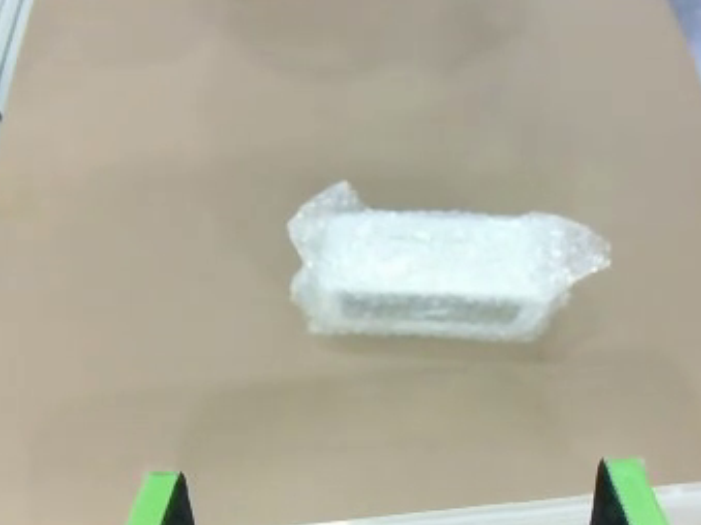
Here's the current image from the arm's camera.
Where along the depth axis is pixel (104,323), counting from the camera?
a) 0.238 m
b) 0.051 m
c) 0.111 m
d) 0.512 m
d)

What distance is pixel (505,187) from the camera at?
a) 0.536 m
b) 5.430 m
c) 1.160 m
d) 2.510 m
a)

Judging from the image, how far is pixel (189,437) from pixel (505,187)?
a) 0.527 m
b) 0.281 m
b)

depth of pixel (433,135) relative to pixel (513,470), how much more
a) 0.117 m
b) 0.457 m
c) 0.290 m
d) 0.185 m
a)

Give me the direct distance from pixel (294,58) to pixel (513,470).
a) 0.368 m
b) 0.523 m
a)

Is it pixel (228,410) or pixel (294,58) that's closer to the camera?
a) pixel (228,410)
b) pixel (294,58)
a)

